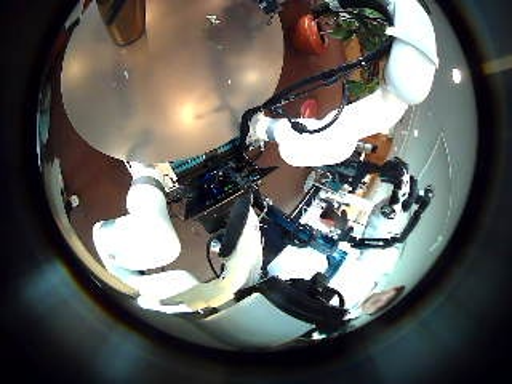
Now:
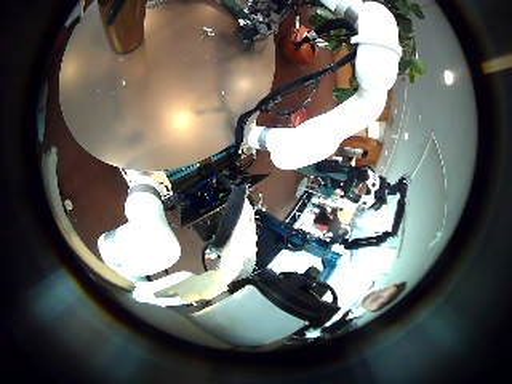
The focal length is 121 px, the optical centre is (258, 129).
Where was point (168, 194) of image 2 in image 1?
[174, 186]
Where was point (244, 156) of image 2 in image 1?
[251, 147]
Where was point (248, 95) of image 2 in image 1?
[257, 84]
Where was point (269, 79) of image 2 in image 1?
[278, 67]
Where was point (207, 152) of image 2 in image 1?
[213, 145]
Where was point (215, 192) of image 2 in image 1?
[221, 185]
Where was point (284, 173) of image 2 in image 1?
[293, 167]
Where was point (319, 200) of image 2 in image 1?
[327, 195]
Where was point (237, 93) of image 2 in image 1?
[244, 82]
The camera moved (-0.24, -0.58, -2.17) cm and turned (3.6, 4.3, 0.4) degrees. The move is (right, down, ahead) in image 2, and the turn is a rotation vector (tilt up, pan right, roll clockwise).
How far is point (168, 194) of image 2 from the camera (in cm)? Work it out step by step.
Match in image 1: (174, 186)
Lens distortion: too large to triangulate
Estimated depth ≈ 33.2 cm
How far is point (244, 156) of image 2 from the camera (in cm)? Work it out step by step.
Match in image 1: (251, 147)
Lens distortion: small
Corrected for the turn = (251, 147) rotated by (-3.6, -4.3, -0.4) degrees = (242, 155)
Shift in x = 242 - 244 = -2 px, too small to triangulate
Estimated depth ≈ 55.6 cm
